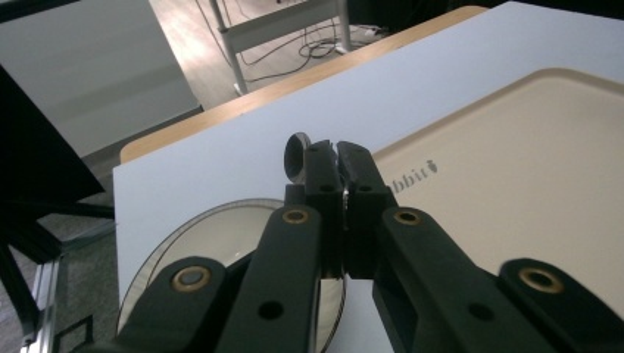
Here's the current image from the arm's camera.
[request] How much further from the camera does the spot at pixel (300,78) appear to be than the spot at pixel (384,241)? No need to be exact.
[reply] Approximately 21 inches.
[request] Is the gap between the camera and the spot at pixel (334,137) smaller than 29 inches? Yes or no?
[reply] Yes.
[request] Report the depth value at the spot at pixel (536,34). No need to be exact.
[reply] Approximately 21 inches.
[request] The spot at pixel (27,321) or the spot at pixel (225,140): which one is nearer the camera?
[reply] The spot at pixel (225,140).
